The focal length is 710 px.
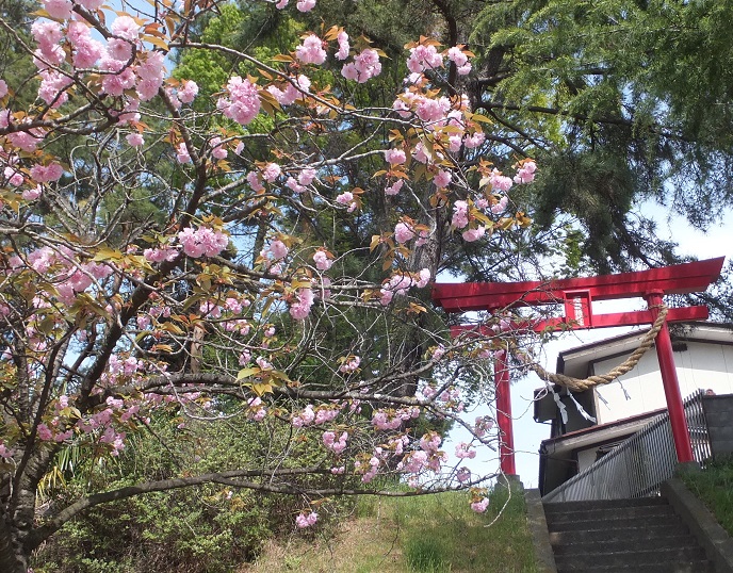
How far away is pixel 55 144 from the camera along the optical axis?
11469 mm

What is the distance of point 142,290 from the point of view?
11.7 ft

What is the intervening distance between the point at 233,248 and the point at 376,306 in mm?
3623

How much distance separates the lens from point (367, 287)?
13.0 ft

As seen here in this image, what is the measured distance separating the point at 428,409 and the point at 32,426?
233 cm

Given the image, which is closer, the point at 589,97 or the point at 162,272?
the point at 162,272

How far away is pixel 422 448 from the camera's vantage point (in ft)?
18.1

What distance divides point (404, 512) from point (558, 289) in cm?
325

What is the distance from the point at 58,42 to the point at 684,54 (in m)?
4.44

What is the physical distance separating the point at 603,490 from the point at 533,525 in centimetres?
593

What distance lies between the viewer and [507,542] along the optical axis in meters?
6.98

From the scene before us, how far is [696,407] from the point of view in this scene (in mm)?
9484

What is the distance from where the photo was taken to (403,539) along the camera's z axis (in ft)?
23.3

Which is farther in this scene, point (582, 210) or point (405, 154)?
point (582, 210)

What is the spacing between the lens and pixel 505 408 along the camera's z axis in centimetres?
882

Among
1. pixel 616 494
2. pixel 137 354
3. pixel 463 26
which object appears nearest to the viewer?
pixel 137 354

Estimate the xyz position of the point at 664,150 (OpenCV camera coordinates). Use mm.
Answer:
(3929, -1792, 9305)

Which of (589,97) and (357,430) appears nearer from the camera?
(357,430)

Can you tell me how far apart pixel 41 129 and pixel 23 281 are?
727mm

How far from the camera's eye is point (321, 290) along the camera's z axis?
3707 millimetres

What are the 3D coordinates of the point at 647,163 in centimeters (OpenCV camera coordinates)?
(380, -167, 955)

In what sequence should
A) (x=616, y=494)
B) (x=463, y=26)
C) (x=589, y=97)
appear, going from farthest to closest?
(x=616, y=494) → (x=463, y=26) → (x=589, y=97)

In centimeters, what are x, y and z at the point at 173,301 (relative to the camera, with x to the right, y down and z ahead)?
(-91, 7, 333)
